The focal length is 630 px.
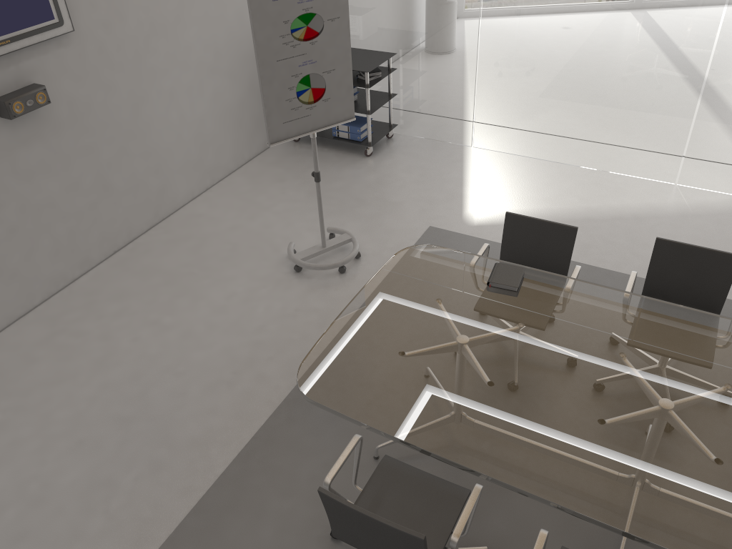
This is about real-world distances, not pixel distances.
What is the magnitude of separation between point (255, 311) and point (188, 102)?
81.6 inches

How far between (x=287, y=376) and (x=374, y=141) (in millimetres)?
3046

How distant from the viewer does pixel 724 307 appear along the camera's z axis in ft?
13.8

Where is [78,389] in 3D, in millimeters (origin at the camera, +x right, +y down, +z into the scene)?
(-1746, 696, 3846)

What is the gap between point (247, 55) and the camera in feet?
19.1

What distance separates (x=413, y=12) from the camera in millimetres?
5819

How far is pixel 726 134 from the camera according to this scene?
5.10m

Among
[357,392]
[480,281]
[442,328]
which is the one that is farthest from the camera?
[480,281]

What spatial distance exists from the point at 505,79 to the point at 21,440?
472 centimetres

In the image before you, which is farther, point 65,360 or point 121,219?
point 121,219

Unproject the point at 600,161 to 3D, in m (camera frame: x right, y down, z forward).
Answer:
(2.12, -1.02, 5.74)

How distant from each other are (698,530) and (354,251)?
9.86 ft

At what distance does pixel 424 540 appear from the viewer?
2.12 metres

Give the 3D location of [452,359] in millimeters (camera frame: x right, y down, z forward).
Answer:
(396, 389, 2888)

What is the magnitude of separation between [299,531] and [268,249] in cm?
246

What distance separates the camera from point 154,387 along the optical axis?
3828 mm

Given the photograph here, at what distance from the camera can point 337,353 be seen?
2.95m

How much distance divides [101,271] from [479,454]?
3.48 meters

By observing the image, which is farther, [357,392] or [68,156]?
[68,156]

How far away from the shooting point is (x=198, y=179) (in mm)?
5669

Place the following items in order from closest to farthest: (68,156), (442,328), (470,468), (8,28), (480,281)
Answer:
(470,468) < (442,328) < (480,281) < (8,28) < (68,156)

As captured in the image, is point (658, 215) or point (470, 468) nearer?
point (470, 468)

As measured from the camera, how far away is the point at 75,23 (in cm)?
422
